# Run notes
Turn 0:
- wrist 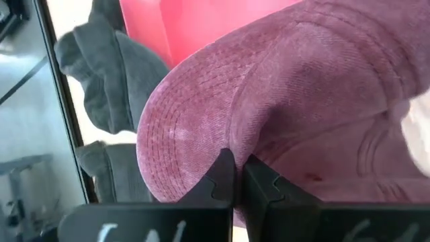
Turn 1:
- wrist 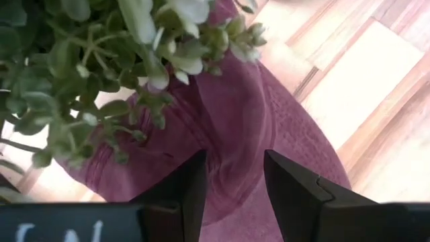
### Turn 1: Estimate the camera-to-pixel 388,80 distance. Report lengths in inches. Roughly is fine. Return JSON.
{"answer_in": 6}

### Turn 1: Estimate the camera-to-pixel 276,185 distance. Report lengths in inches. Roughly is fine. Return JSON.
{"answer_in": 3}

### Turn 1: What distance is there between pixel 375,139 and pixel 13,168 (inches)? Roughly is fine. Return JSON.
{"answer_in": 13}

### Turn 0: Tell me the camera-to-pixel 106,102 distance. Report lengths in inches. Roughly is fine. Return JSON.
{"answer_in": 14}

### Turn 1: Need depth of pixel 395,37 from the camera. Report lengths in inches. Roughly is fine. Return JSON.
{"answer_in": 6}

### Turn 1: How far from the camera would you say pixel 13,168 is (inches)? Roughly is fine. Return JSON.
{"answer_in": 8}

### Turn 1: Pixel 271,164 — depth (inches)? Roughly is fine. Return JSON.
{"answer_in": 4}

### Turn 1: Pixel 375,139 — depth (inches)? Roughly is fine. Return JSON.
{"answer_in": 6}

